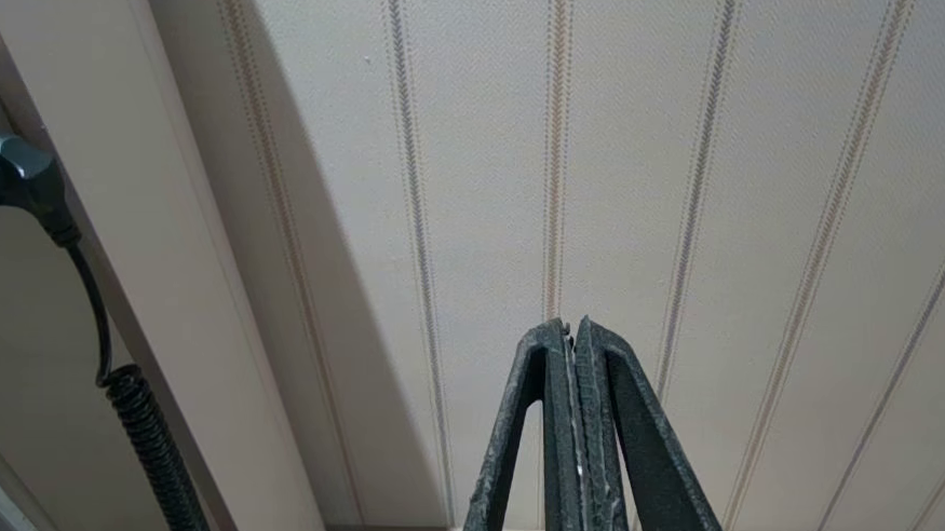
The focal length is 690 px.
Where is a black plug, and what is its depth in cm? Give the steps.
Position in the image: (4, 169)
Opposite edges: (10, 205), (38, 149)
Span in the image = sqrt((38 - 10)^2 + (205 - 149)^2) = 63 px
Physical span ≈ 3.3 cm
Depth = focal length * physical span / span in the image = 690 * 3.3 / 63 = 36.1 cm
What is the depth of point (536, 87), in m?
0.482
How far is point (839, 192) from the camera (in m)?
0.505
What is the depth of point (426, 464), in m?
0.779
